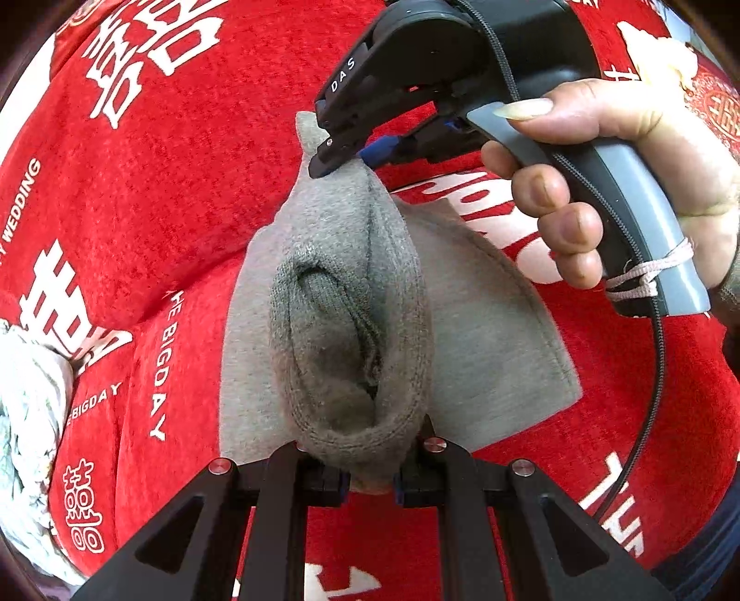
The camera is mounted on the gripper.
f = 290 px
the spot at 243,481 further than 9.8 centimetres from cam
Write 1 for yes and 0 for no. 0
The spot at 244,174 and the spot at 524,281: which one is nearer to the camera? spot at 524,281
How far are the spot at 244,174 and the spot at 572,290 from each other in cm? 34.9
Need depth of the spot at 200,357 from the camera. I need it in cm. 27.7
